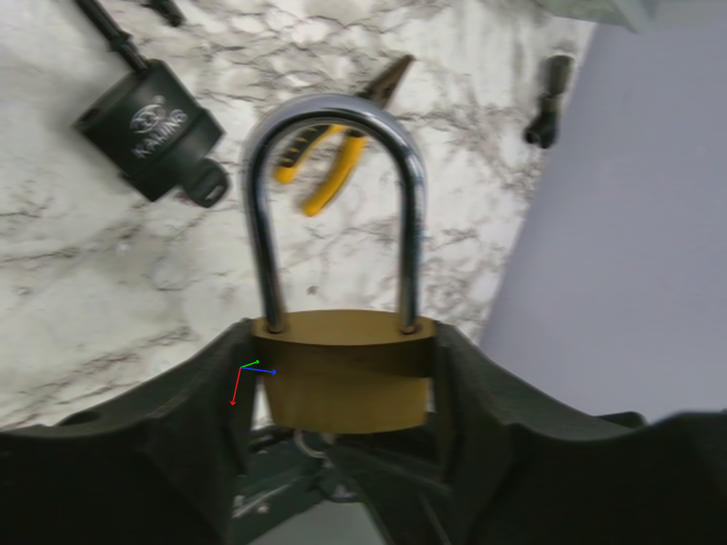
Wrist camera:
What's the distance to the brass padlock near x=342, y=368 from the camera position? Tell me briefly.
0.128 metres from the camera.

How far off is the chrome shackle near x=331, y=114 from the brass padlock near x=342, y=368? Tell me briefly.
Roughly 0.069 metres.

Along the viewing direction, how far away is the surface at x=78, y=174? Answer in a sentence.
The depth is 0.225 metres.

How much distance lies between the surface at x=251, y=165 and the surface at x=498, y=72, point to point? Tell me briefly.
Estimated: 0.474 metres.

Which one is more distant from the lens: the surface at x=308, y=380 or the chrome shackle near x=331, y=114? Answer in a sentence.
The surface at x=308, y=380 is farther.

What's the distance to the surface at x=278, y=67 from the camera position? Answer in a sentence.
The surface at x=278, y=67 sits about 0.288 metres away.

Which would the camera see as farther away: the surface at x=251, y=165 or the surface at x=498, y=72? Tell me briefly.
The surface at x=498, y=72, I'd say.

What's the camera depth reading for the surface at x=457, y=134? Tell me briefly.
Close to 0.480 metres.

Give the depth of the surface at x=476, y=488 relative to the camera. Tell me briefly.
0.083 metres or so.

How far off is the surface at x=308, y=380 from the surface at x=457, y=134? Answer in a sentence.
That's roughly 0.412 metres.

